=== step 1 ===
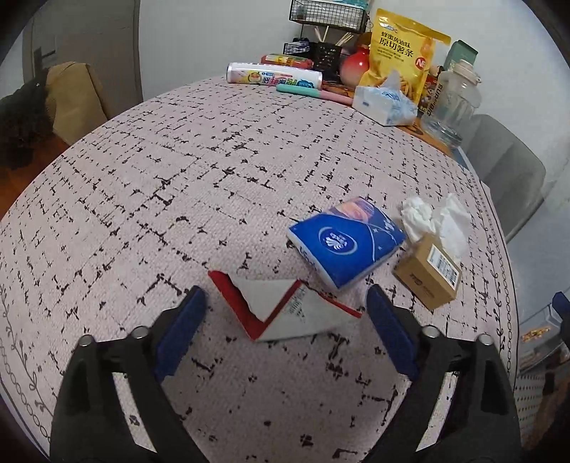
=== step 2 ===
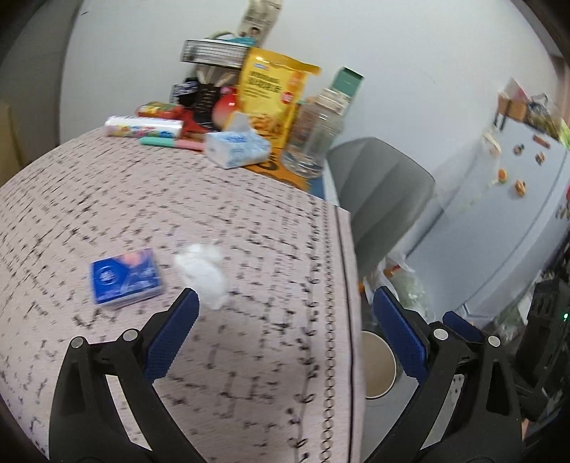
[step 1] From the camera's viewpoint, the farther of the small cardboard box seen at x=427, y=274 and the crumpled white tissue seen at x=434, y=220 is the crumpled white tissue.
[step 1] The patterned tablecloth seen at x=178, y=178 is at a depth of 17.8 cm.
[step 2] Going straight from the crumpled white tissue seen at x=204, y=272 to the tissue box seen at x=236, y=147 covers 27.3 cm.
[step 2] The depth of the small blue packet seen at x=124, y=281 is 15.9 cm.
